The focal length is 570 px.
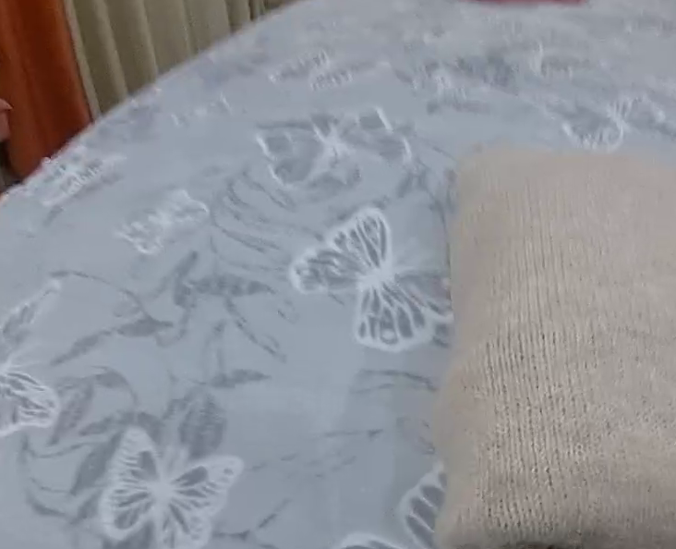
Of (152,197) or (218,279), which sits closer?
(218,279)

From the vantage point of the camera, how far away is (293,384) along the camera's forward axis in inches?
10.55

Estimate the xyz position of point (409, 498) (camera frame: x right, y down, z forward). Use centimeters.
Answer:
(2.6, 8.8, 21.1)

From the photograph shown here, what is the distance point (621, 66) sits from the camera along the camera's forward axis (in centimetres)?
61.4

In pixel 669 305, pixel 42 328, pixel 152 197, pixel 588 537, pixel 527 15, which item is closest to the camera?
pixel 588 537

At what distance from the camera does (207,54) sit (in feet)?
2.59

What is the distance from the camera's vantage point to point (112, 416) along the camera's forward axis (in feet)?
0.89

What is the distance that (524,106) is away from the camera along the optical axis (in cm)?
50.1

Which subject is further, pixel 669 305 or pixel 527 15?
pixel 527 15

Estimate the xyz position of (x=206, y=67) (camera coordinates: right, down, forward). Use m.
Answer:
(-0.188, -0.280, 0.726)

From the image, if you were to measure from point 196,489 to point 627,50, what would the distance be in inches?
29.47

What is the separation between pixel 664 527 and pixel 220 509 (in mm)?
171

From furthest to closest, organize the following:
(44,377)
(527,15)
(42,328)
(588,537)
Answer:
(527,15)
(42,328)
(44,377)
(588,537)

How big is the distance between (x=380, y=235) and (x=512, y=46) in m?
0.45

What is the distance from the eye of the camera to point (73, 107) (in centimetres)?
123.7

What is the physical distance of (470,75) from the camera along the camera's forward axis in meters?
0.58

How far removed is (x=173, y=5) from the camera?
4.917 ft

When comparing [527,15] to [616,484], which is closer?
[616,484]

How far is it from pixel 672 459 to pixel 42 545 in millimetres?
263

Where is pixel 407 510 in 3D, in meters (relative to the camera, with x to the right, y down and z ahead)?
(0.025, 0.091, 0.207)

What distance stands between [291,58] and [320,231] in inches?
16.14

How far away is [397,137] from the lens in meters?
0.46

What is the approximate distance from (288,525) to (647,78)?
2.048 feet
